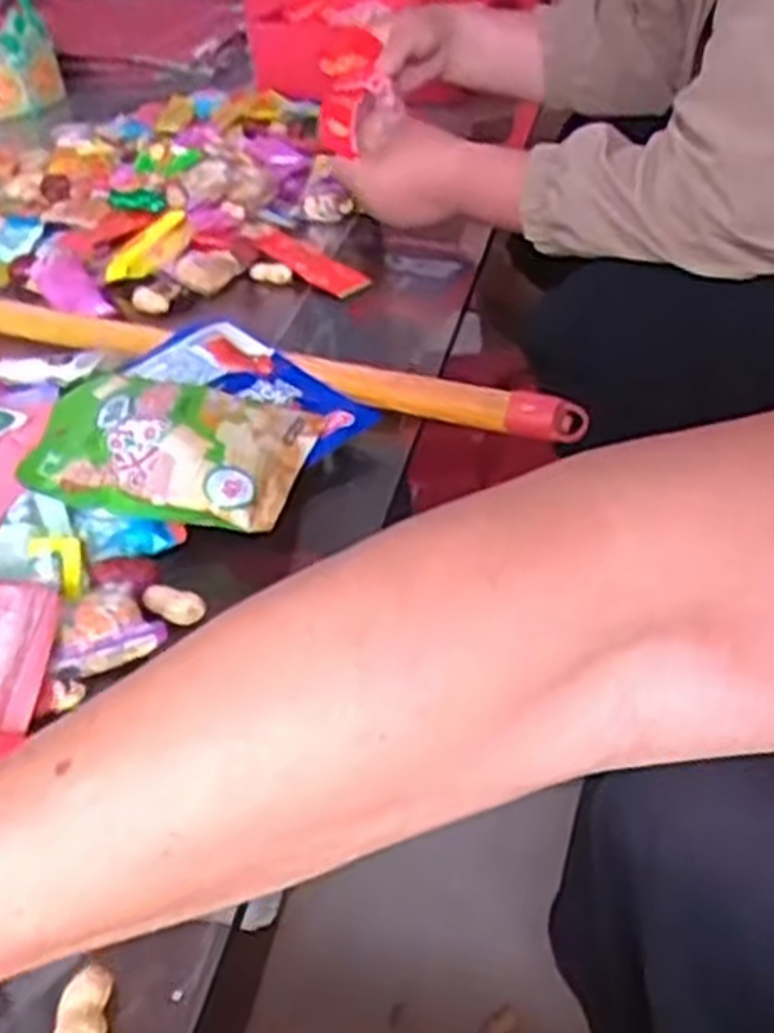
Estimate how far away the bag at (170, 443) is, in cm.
62.0
